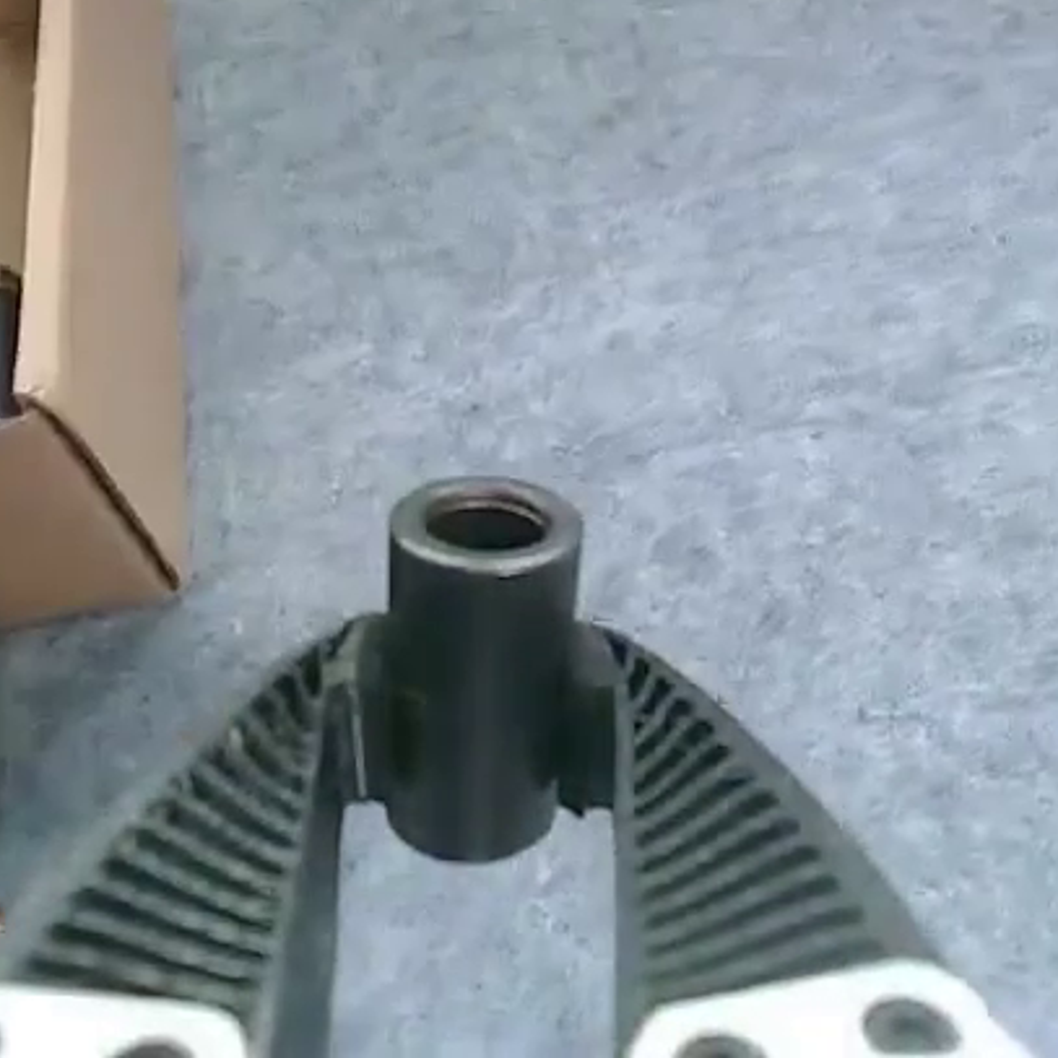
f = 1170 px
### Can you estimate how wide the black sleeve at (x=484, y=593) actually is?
Around 2.5 cm

